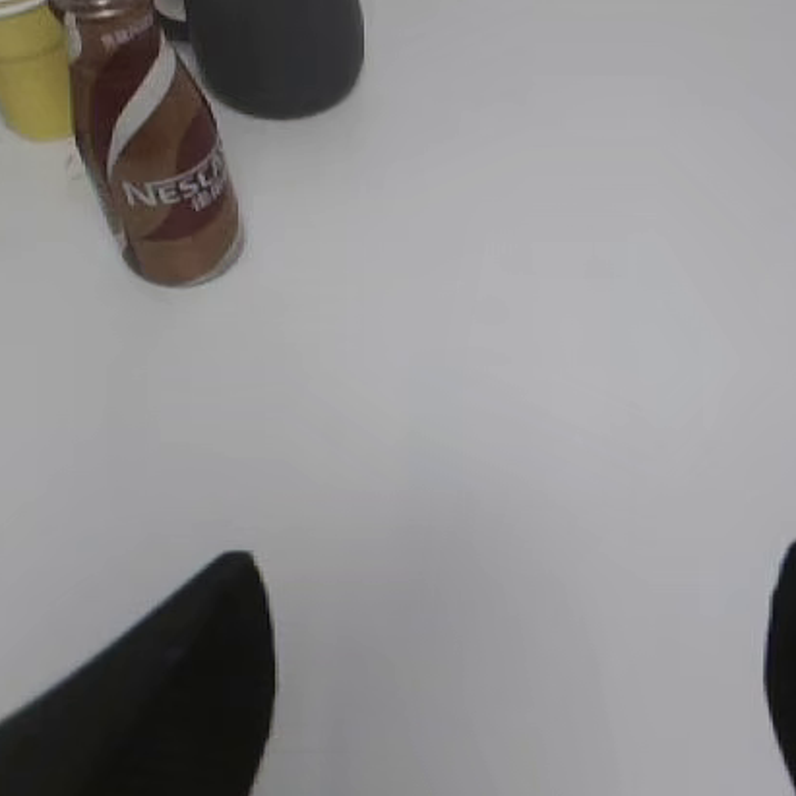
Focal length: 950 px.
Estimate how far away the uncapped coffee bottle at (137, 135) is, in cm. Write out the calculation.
Physical size ≈ 5.4 cm
Edges: (80, 151), (213, 115)
Size in the image = √((213 − 80)² + (151 − 115)²) = 138 px
Depth = focal length × physical size ÷ size in the image = 950 × 5.4 ÷ 138 = 37.2 cm
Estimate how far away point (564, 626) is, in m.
0.36
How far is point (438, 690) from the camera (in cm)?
34.3
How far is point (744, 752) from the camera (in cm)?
33.7
